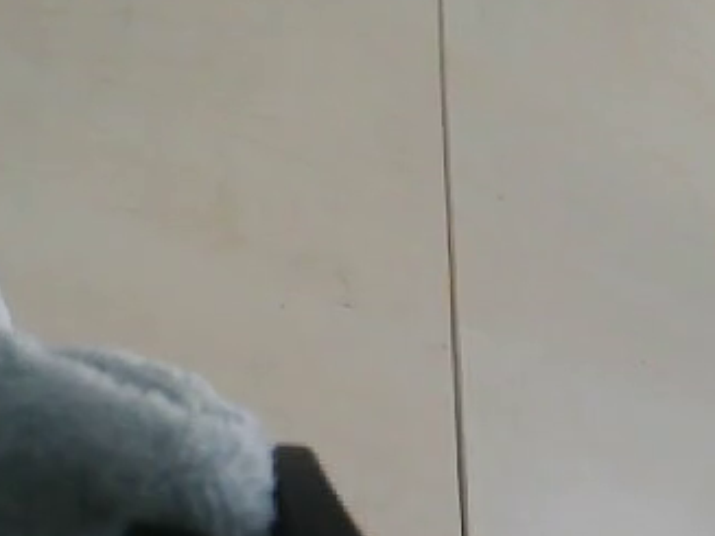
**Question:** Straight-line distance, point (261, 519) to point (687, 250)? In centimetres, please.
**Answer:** ~61.7 cm

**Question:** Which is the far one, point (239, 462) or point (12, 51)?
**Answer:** point (12, 51)

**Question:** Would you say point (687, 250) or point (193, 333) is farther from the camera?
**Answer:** point (687, 250)

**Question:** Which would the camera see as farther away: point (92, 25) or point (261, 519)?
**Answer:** point (92, 25)

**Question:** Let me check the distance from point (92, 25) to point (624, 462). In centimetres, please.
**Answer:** ~33.6 cm

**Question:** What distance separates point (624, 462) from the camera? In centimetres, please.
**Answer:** ~55.8 cm

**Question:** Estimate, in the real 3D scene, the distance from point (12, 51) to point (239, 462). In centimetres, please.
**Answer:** ~31.6 cm

